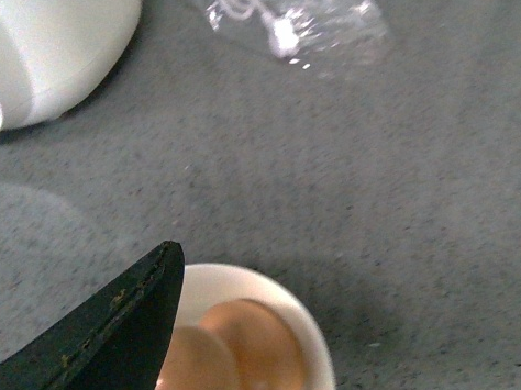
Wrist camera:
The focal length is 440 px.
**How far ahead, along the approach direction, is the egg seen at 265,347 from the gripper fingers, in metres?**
0.046 metres

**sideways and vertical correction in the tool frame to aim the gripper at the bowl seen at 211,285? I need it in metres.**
left: 0.059 metres; down: 0.087 metres

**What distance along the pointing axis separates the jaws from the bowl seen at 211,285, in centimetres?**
7.3 centimetres

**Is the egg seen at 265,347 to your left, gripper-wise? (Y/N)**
Y

